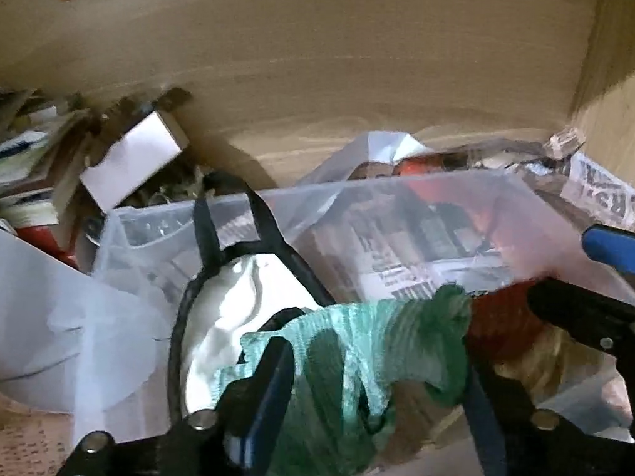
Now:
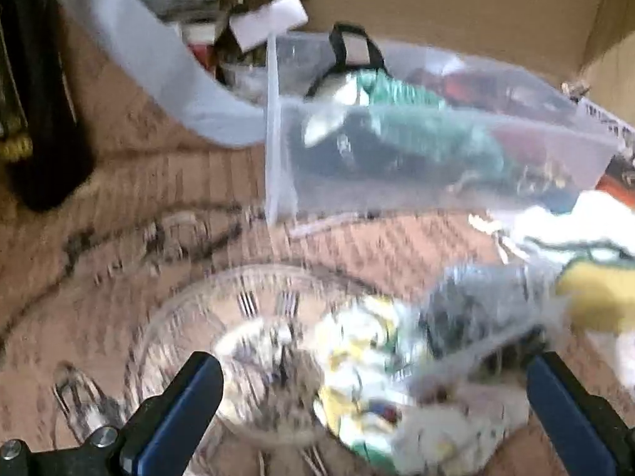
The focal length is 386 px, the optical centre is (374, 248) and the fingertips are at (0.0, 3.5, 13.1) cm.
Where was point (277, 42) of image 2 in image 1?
[123, 227]
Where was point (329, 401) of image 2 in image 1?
out of view
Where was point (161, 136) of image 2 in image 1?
[30, 387]
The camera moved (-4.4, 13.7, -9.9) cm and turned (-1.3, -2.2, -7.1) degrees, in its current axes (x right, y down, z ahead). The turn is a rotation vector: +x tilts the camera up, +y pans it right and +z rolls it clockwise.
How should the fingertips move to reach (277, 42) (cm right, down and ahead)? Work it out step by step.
In image 1: (123, 227)
Lens distortion: too large to triangulate
Depth by eye ≈ 27.7 cm
Right of the camera ≈ -8.0 cm
Down from the camera ≈ -16.9 cm
From the fingertips = (right, down, depth) − fingertips = (-8.0, -16.9, 27.7) − (0.0, 3.5, 13.1) = (-8.0, -20.4, 14.6) cm
Is that point where the fingertips would close? no
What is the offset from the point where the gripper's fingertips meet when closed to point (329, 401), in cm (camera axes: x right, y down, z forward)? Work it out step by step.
In image 1: out of view, so can't triangulate
Depth by eye ≈ 12.6 cm
Right of the camera ≈ -1.6 cm
Down from the camera ≈ 5.3 cm
From the fingertips = (right, down, depth) − fingertips = (-1.6, 5.3, 12.6) − (0.0, 3.5, 13.1) = (-1.6, 1.8, -0.5) cm
Is that point where the fingertips would close? maybe
